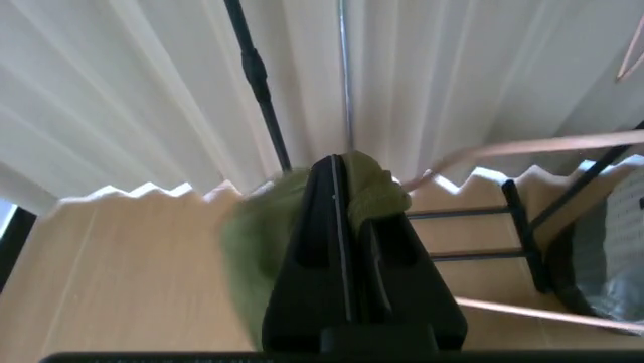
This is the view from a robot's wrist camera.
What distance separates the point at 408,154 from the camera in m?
1.13 m.

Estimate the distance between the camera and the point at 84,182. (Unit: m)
1.34 m.

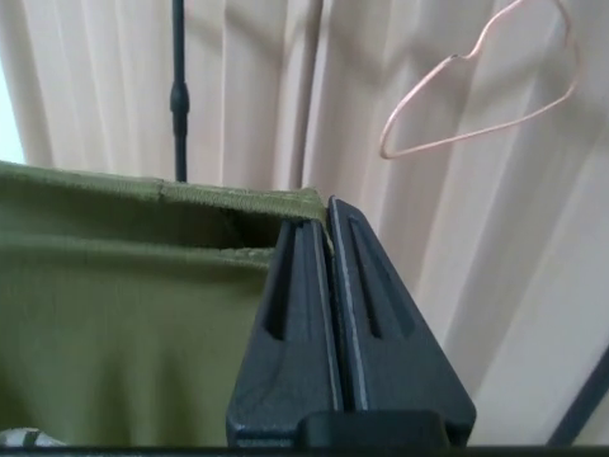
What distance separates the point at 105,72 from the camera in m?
1.16 m.

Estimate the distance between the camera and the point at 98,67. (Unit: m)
1.17 m.

